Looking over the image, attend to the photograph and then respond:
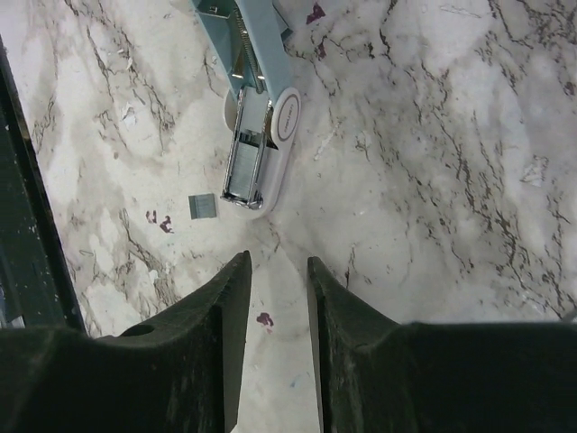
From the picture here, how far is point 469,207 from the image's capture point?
14.8 centimetres

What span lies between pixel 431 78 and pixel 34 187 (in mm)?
266

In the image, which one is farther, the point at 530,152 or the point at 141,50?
the point at 141,50

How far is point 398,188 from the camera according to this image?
157mm

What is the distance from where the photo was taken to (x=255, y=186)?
0.168 metres

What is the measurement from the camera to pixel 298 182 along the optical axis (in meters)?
0.174

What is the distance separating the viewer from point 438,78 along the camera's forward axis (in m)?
0.146

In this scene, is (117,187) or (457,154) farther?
(117,187)

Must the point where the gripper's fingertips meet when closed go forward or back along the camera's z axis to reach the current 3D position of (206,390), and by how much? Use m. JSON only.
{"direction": "back", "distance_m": 0.070}

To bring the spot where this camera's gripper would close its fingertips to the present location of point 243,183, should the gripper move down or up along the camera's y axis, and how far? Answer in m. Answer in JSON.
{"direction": "up", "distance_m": 0.036}

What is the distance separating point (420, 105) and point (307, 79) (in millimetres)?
53

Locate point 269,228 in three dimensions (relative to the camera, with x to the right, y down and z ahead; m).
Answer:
(-0.011, 0.005, 0.182)

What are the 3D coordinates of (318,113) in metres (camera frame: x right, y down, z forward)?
(0.013, -0.050, 0.166)

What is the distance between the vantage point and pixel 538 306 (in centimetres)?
14.3

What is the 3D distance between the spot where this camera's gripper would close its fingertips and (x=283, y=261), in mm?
33

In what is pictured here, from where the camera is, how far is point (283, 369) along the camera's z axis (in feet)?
0.623

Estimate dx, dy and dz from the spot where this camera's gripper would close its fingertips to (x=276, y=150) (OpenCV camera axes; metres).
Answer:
(-0.001, -0.052, 0.016)

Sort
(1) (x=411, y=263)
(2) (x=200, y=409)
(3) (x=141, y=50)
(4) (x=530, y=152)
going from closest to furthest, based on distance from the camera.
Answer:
(2) (x=200, y=409) → (4) (x=530, y=152) → (1) (x=411, y=263) → (3) (x=141, y=50)

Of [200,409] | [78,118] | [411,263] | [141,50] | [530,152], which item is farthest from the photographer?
[78,118]

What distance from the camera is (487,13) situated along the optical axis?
137mm

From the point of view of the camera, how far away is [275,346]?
0.190 m

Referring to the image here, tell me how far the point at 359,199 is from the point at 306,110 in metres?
0.049

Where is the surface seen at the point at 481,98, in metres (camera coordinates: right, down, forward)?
(0.077, -0.048, 0.141)

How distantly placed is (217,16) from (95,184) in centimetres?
15.2

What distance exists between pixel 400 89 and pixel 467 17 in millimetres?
36

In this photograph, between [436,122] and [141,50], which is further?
[141,50]

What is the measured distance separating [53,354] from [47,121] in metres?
0.254
